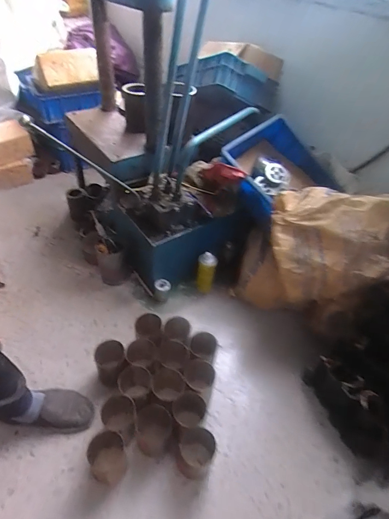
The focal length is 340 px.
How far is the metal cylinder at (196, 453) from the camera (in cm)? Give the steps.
Edge pixels: (198, 426), (198, 480)
Actual size ≈ 14.0 cm
Size in the image = 480 - 426 = 54 px
Distance = focal length × actual size / size in the image = 340 × 14.0 / 54 = 88.1 cm
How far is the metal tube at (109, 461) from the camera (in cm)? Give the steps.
Edge pixels: (108, 430), (108, 486)
Actual size ≈ 14.4 cm
Size in the image = 486 - 430 = 56 px
Distance = focal length × actual size / size in the image = 340 × 14.4 / 56 = 87.4 cm
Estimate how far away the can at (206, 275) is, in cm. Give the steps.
Edge pixels: (209, 252), (204, 294)
Actual size ≈ 16.3 cm
Size in the image = √((209 - 204)² + (294 - 252)²) = 42 px
Distance = focal length × actual size / size in the image = 340 × 16.3 / 42 = 132.0 cm
